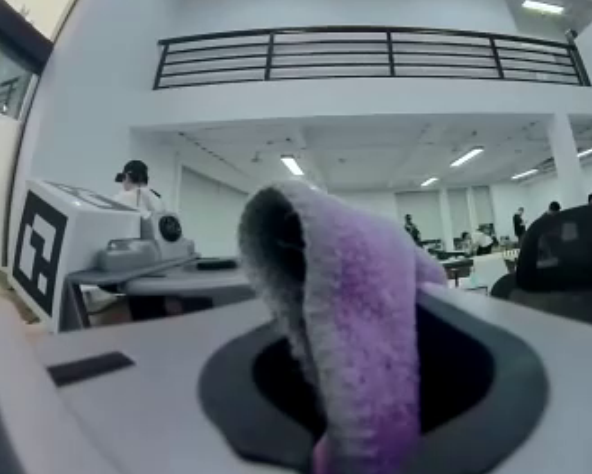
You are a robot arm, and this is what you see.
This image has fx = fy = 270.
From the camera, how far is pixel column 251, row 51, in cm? Depth: 283.0 cm.
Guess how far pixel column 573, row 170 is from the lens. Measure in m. I'd estimate 1.993 m.
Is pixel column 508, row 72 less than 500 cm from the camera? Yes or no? yes
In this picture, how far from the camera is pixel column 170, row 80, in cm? I'd say 304.5 cm.
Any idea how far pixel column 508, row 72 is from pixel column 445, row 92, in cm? It comes to 119.4 cm.
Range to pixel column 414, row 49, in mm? Estimated at 2465 mm.
